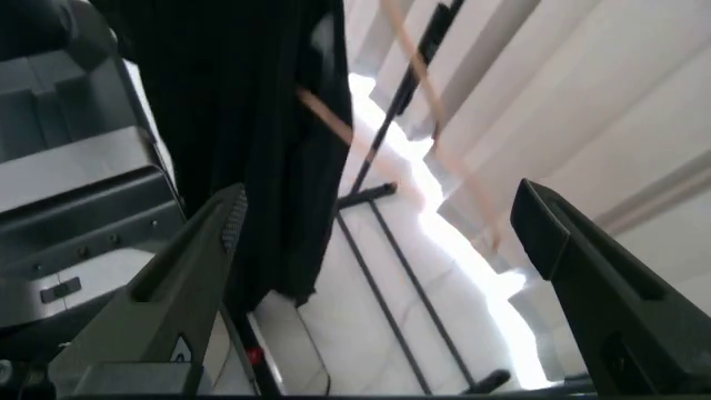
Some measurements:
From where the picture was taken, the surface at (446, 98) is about 1279 millimeters away.
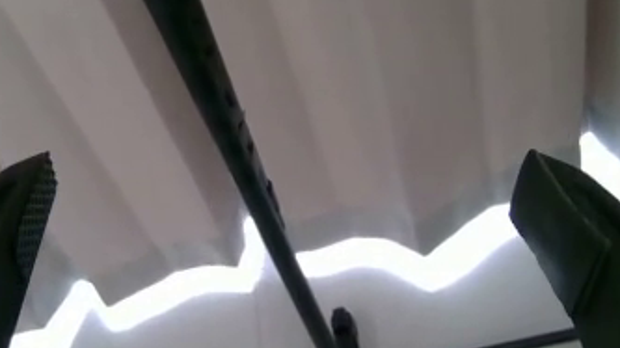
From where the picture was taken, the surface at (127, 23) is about 837 millimeters away.
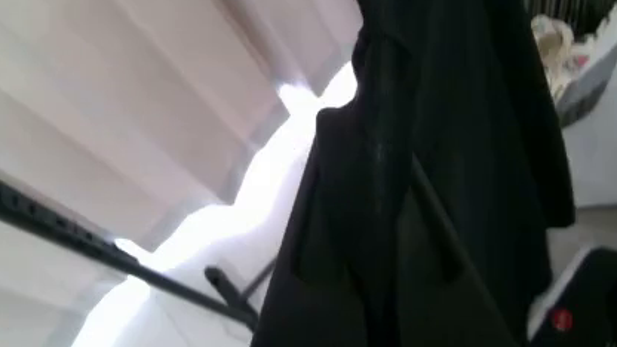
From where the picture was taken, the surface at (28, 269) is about 1085 millimeters away.
